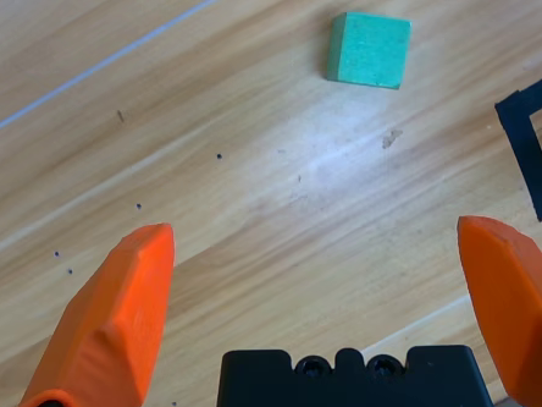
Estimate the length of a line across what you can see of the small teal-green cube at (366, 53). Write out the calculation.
Physical span ≈ 4.0 cm
Endpoints: (362, 84), (373, 15)
Apparent span = √((373 − 362)² + (84 − 15)²) = 70 px
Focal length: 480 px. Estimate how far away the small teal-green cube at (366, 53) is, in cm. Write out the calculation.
Distance = focal length × physical span ÷ apparent span = 480 × 4.0 ÷ 70 = 27.4 cm
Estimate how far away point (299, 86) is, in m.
0.33
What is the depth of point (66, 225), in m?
0.34
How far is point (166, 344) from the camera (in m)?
0.37
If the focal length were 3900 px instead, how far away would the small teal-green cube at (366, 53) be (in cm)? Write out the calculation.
Distance = focal length × physical span ÷ apparent span = 3900 × 4.0 ÷ 70 = 222.9 cm
